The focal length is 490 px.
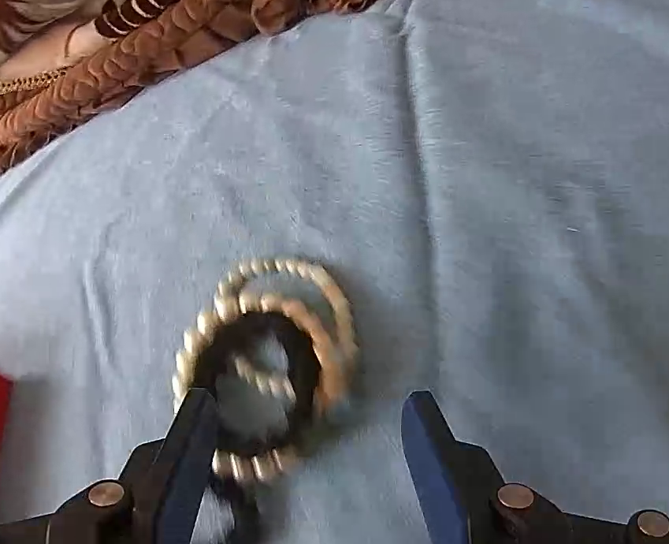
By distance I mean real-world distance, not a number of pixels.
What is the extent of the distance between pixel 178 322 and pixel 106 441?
2.47 inches

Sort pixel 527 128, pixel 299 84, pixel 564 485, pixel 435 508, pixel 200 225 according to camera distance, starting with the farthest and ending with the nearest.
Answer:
1. pixel 299 84
2. pixel 200 225
3. pixel 527 128
4. pixel 564 485
5. pixel 435 508

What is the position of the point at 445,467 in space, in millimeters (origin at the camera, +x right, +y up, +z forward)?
(22, -39, 89)

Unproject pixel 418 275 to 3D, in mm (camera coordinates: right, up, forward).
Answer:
(29, -1, 166)

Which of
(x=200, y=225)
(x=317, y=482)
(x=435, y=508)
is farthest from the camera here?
(x=200, y=225)

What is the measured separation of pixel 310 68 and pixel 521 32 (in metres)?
0.117

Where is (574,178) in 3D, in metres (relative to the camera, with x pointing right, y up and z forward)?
(0.087, 0.034, 0.158)

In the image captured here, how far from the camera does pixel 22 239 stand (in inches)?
11.74

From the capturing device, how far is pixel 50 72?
315 millimetres

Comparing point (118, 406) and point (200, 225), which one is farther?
point (200, 225)

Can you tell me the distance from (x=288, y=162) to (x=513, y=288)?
0.119 metres

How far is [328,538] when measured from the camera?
135 mm

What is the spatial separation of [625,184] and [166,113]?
270mm

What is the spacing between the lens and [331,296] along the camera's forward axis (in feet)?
0.569

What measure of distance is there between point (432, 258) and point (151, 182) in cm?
17.3

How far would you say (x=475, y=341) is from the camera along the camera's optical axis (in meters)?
0.148

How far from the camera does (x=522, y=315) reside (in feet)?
0.475

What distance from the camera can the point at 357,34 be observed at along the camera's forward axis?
25.6 cm

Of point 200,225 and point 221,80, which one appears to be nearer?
point 200,225

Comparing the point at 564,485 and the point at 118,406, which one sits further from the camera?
the point at 118,406

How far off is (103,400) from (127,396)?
0.051ft

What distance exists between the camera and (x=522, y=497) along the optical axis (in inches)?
3.10

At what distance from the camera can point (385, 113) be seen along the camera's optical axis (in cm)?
21.0
